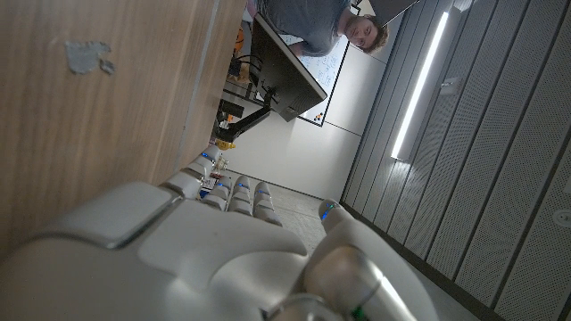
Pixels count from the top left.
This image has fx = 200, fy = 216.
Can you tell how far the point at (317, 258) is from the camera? 6.2 centimetres
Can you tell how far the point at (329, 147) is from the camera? 252.5 centimetres
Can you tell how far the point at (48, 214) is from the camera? 11.5 centimetres
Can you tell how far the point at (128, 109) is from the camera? 16.0 centimetres
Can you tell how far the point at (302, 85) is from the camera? 78.8 centimetres
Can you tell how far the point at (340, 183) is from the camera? 263.7 centimetres
